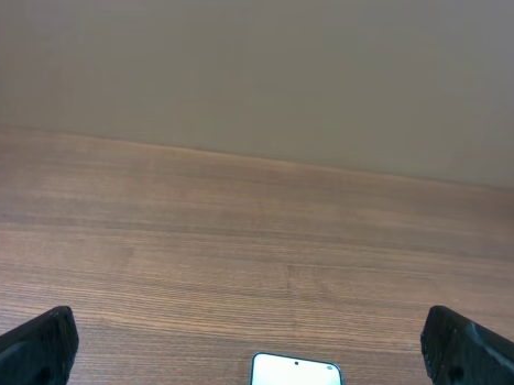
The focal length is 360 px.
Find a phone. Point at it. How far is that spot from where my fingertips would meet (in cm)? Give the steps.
Where the fingertips would meet: at (249, 325), depth ≈ 9.5 cm
Phone: at (285, 375), depth ≈ 26.4 cm
Ahead = object depth - fingertip depth = 26.4 - 9.5 = 16.9 cm
Right of the fingertips ≈ 2.5 cm
Down from the fingertips ≈ 9.8 cm
Distance = √(ahead² + right² + down²) = √(16.9² + 2.5² + 9.8²) = 19.7 cm
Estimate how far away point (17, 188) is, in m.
0.436
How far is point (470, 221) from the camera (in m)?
0.540
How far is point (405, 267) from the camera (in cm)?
41.4
